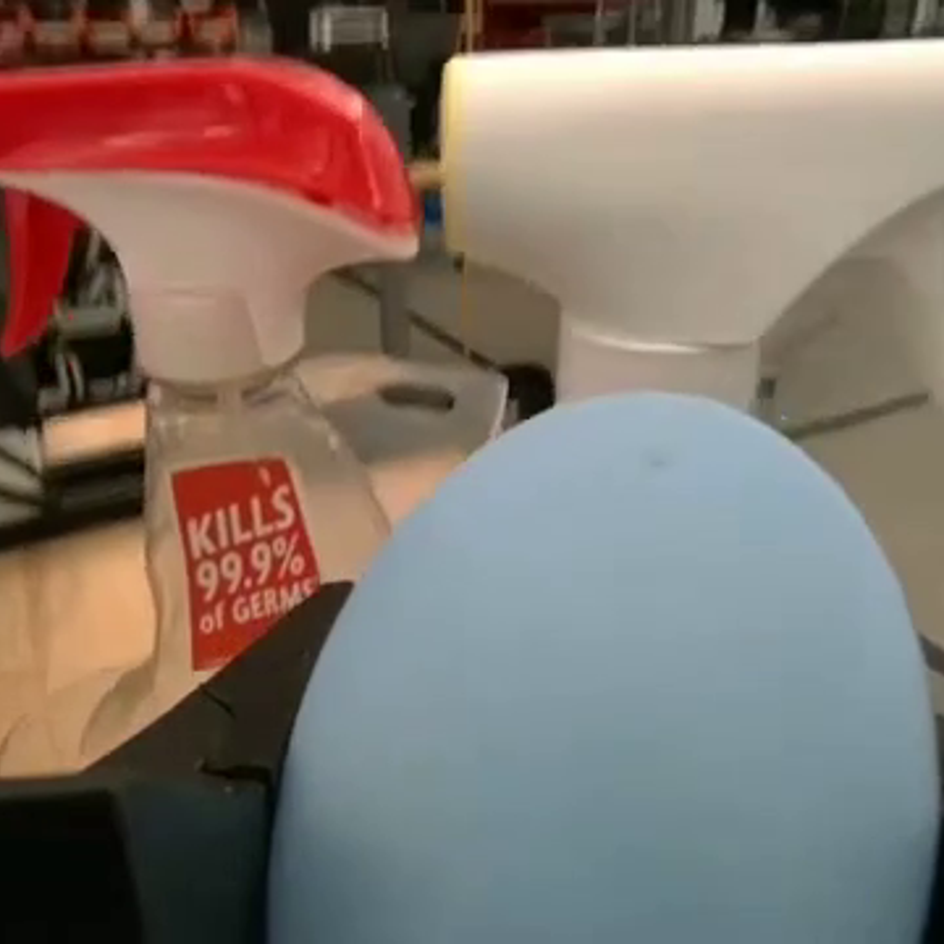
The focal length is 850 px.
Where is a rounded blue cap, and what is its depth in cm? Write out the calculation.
Pixel: (392, 761)
Opposite edges: (315, 668), (926, 668)
Size in the image = 926 - 315 = 611 px
True size ~ 5.3 cm
Distance from the camera = focal length * true size / size in the image = 850 * 5.3 / 611 = 7.4 cm
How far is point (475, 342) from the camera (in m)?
2.944
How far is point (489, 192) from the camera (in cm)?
11.5
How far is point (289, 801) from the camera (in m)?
0.071
